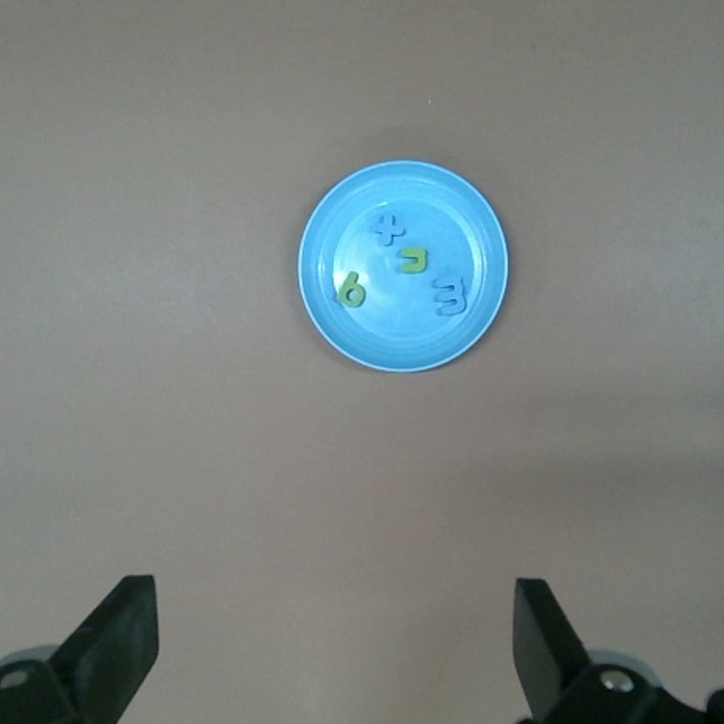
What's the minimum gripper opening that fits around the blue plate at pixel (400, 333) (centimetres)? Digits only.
20.1
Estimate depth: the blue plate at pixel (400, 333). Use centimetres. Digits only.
60.3
